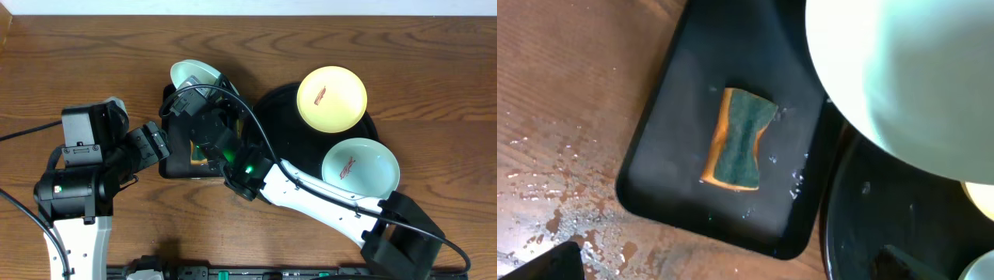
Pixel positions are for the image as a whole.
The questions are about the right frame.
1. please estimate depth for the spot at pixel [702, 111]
About 34.3 centimeters.
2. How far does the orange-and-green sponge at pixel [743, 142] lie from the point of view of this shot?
Depth: 32.4 centimeters.
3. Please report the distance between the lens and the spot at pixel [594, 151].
Around 30.7 centimeters.
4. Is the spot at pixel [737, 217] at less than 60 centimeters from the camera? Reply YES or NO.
YES
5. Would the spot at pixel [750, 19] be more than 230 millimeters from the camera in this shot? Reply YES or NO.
YES
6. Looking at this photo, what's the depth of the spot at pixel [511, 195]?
It's roughly 28.2 centimeters from the lens.
